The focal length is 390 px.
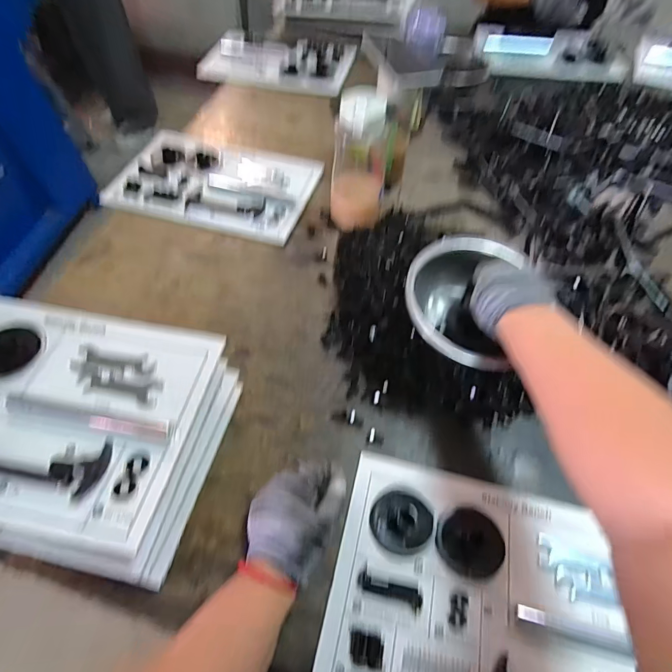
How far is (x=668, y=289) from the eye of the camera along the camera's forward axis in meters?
0.634

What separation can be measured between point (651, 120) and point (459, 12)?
0.767 m

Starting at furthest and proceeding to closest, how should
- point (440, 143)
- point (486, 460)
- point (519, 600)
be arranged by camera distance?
point (440, 143)
point (486, 460)
point (519, 600)

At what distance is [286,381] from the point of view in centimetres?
53.5

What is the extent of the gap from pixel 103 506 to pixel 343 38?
1251 millimetres

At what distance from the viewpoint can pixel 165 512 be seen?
38.1 cm

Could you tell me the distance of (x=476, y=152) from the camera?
0.774 metres

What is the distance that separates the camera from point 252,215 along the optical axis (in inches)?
27.86

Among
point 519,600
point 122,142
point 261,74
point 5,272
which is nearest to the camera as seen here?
point 519,600

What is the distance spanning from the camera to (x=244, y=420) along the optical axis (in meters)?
0.503

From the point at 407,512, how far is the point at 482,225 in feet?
1.699

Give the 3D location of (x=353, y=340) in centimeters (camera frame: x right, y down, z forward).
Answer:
(2.5, 0.6, 54.9)

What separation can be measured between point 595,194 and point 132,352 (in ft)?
2.887

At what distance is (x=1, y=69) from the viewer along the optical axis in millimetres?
1233

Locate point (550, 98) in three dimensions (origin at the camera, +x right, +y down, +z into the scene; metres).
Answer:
(0.461, -0.510, 0.830)

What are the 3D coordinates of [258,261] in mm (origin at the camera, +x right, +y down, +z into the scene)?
(-133, -127, 657)

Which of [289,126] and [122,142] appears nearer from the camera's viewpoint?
[289,126]

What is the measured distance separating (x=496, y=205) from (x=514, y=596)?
0.626 meters

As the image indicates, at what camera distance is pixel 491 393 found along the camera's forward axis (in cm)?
48.7

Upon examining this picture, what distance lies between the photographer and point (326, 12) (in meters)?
1.097

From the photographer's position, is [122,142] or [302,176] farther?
[122,142]

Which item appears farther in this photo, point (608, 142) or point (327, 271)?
point (608, 142)

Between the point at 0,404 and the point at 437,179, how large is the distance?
2.553 ft
